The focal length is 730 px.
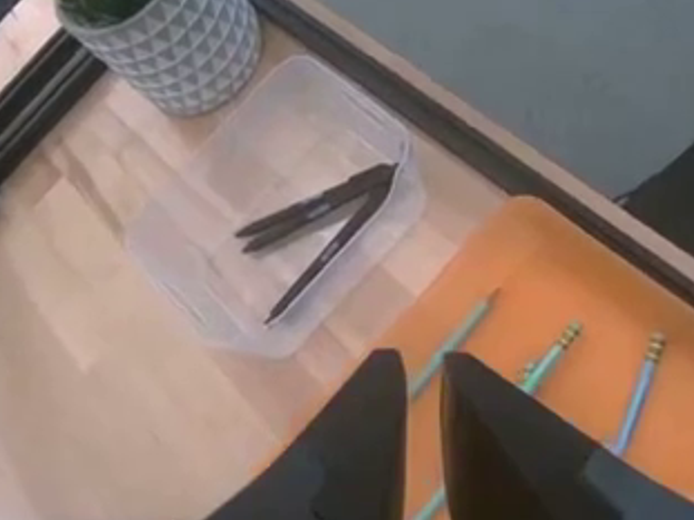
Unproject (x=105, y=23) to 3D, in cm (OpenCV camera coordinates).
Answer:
(-18.7, -18.3, 56.3)

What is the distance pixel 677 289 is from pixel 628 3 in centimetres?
123.5

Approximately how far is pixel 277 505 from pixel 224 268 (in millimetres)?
538

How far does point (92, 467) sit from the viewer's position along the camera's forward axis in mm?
573

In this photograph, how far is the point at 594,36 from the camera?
1.483 m

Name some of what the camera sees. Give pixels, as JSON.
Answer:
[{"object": "clear box", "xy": [230, 289]}]

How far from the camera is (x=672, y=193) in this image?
2.655ft

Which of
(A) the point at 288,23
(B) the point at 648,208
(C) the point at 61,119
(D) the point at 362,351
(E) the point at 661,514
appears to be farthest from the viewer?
(B) the point at 648,208

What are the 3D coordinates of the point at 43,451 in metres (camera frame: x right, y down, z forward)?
(-0.253, 0.160, 0.597)

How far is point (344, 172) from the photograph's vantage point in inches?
22.66

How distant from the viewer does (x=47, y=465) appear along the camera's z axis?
1.937 ft

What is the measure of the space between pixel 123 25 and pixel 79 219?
20.3 centimetres

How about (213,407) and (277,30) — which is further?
(277,30)

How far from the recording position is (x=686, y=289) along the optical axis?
0.430 m

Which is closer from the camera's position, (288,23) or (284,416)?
(284,416)

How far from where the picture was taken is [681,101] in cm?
136.1

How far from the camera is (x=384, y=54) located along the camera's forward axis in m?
0.588

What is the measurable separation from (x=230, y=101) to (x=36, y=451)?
0.344 meters
